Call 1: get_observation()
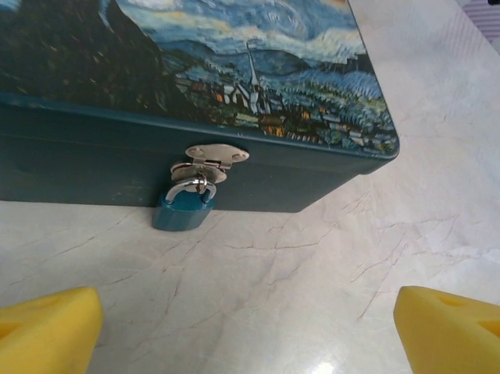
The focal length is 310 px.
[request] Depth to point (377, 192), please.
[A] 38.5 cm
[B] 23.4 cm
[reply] B
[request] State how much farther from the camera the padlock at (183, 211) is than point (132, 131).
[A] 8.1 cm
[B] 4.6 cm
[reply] B
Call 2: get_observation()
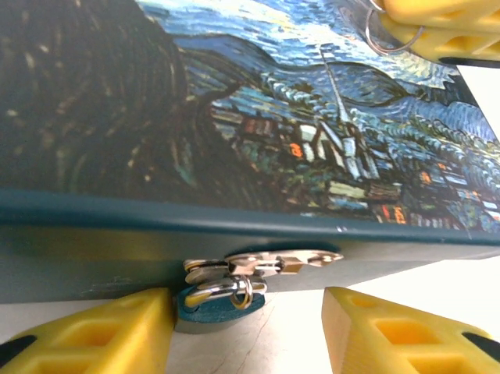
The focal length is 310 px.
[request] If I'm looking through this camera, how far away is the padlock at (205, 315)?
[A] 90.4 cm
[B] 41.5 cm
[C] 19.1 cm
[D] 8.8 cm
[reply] D
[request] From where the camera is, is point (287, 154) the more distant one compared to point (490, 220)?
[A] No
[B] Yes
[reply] A
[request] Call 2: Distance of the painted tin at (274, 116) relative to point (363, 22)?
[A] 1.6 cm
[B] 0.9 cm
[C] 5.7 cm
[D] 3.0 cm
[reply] C
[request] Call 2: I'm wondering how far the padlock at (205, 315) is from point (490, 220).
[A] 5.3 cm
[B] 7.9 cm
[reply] B
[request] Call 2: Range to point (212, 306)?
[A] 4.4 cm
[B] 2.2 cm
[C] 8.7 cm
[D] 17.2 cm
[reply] C
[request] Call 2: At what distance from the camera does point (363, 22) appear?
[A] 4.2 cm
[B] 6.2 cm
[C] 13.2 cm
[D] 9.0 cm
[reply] D
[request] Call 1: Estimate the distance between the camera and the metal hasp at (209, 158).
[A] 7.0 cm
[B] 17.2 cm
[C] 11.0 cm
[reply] C
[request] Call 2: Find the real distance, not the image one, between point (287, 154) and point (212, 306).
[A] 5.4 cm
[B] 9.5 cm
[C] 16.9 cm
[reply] A
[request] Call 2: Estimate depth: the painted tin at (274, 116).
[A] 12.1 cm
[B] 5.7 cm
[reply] B
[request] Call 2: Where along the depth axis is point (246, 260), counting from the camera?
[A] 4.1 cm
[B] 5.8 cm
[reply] B
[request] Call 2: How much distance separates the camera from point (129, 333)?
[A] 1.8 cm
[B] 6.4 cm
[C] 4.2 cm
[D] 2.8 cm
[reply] B
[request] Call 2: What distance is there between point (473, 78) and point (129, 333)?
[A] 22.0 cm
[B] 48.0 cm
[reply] B
